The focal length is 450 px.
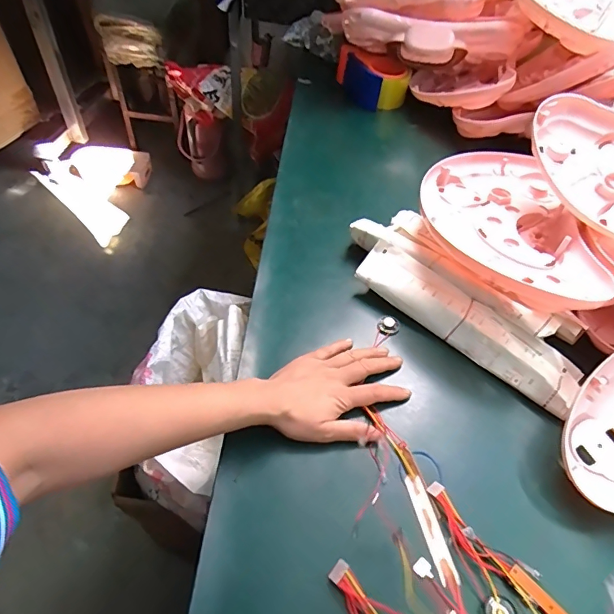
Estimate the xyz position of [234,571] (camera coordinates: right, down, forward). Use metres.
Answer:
(-0.065, 0.238, 0.405)

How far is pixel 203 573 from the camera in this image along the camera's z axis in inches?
15.65

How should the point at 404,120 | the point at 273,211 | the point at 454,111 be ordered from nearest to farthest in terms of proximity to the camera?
the point at 273,211 < the point at 454,111 < the point at 404,120

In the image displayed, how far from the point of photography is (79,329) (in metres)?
1.567

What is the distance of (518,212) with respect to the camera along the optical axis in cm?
63.4

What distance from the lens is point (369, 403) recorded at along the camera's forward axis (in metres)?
0.502

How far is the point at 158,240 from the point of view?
1.798m

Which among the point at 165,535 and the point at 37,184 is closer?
the point at 165,535

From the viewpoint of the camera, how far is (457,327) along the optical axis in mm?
555

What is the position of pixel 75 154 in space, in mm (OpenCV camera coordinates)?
(-893, -588, 1736)

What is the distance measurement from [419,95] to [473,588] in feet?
2.783

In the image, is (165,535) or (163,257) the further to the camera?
(163,257)

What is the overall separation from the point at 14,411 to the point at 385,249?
0.447 meters

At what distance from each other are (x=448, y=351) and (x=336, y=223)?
0.913 ft

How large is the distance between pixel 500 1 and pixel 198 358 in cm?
95.0

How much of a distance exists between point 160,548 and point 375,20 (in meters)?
1.231

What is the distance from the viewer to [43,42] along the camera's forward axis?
1692 millimetres

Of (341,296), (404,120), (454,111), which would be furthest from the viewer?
(404,120)

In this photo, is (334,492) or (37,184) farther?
(37,184)

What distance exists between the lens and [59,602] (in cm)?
101.2

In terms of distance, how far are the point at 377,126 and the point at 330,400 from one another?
2.297ft

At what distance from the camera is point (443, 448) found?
1.629 ft

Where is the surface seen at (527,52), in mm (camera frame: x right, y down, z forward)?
(469, -541, 957)
